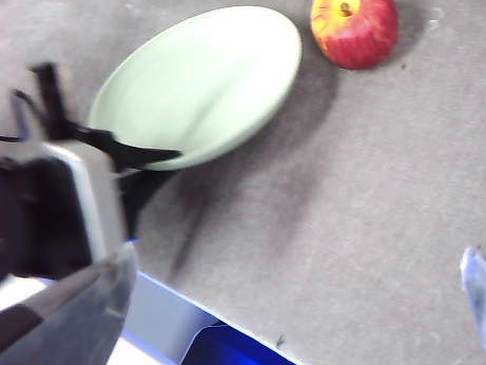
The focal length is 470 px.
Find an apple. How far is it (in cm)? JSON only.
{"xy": [354, 15], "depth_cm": 37.0}
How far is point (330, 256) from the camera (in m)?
0.375
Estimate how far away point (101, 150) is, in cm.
31.3
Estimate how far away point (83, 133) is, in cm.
30.9
